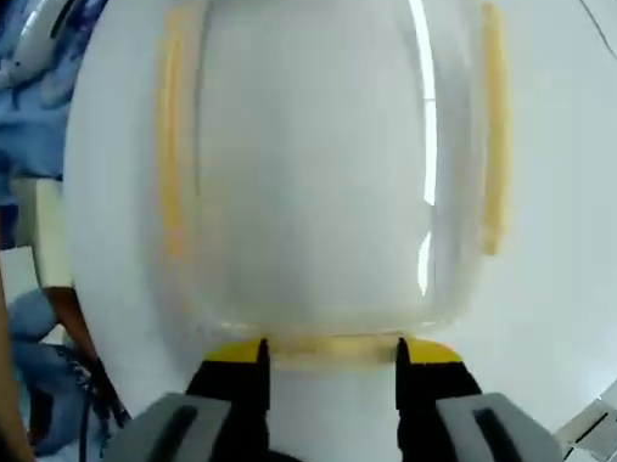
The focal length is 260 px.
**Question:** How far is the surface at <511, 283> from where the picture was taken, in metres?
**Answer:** Roughly 0.108 metres

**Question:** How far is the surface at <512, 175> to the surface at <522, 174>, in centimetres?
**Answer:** Roughly 0.8 centimetres

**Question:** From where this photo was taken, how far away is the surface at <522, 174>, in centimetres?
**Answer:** Roughly 10.2 centimetres

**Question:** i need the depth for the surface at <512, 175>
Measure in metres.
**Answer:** Roughly 0.103 metres

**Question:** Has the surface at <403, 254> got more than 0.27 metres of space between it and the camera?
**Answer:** No

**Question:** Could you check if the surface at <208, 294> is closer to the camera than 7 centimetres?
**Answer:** No

